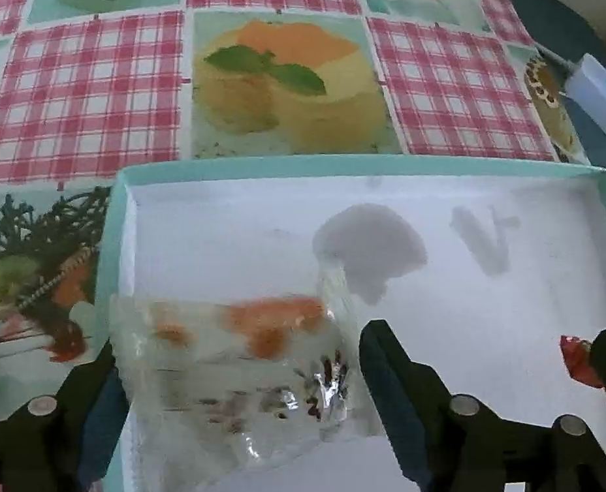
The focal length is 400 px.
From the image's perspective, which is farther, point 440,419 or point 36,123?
point 36,123

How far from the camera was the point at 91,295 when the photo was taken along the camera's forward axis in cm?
15.6

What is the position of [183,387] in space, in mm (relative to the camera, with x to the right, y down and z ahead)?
(-30, 37, 95)

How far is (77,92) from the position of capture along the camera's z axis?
0.614 feet

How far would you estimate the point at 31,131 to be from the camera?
0.175 metres

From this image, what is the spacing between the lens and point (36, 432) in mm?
58

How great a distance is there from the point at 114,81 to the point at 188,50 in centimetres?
4.7

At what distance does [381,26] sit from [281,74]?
3.50 inches

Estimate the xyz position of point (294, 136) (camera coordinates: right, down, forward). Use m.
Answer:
(-0.004, -0.056, 0.201)

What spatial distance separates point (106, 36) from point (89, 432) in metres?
0.228

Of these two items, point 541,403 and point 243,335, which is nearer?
point 243,335

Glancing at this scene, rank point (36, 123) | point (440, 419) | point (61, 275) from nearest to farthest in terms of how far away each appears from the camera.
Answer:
point (440, 419)
point (61, 275)
point (36, 123)

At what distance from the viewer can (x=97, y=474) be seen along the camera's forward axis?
63mm

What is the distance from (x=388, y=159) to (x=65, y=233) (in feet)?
0.496

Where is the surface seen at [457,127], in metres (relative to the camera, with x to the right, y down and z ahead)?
(0.095, -0.070, 0.224)

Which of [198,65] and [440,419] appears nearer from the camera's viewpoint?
[440,419]

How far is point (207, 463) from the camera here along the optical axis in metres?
0.093

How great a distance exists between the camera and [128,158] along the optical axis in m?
0.180

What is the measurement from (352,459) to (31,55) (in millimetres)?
284

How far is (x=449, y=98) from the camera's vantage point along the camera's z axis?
23.2cm

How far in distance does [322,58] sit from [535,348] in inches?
7.96

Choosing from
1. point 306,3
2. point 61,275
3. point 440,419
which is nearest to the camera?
point 440,419

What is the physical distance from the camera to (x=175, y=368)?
96 mm
